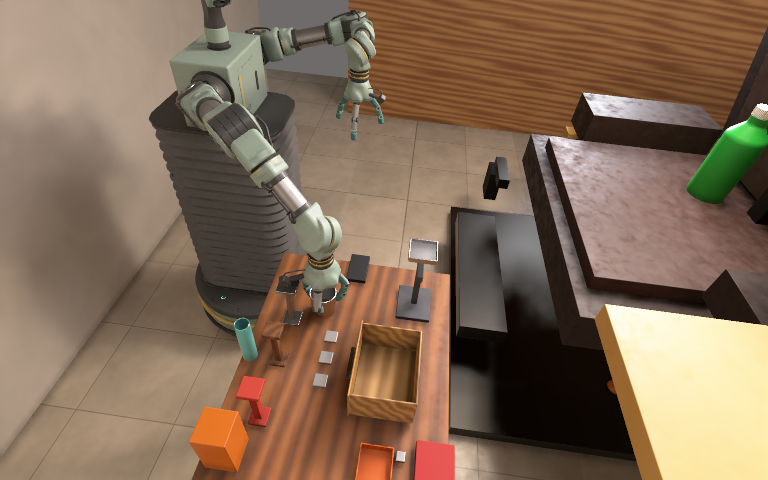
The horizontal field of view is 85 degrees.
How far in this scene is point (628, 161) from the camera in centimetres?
189.7

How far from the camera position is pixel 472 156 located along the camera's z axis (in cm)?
322.6

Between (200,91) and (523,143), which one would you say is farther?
(523,143)

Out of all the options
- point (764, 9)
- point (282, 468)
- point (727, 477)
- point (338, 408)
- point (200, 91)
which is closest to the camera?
point (727, 477)

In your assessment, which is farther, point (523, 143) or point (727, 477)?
point (523, 143)

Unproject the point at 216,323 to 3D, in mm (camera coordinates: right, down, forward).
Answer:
(-752, 375, 1890)

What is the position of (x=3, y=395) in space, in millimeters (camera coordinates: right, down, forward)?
(-1367, 559, 1512)

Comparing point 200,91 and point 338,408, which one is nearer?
point 338,408

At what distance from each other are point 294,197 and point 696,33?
3351 mm

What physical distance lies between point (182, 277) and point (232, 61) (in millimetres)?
1366

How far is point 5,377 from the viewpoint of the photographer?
1.511 meters

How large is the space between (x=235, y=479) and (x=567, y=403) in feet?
4.712

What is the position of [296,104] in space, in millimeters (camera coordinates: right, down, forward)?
(-758, -1174, 3647)

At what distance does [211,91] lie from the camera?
3.403 ft

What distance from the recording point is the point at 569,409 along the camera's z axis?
5.732 ft

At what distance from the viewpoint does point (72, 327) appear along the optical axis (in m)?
1.798

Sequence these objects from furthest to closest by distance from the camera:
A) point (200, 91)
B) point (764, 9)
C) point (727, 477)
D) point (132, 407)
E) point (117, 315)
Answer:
1. point (764, 9)
2. point (117, 315)
3. point (132, 407)
4. point (200, 91)
5. point (727, 477)

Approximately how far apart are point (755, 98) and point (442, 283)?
5.101 feet

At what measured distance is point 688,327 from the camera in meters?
0.786

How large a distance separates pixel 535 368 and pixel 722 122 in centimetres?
283.6

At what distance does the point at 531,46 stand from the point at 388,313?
8.968 ft

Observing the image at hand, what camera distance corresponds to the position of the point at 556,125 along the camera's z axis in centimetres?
345.7

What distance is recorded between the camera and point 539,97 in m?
3.316
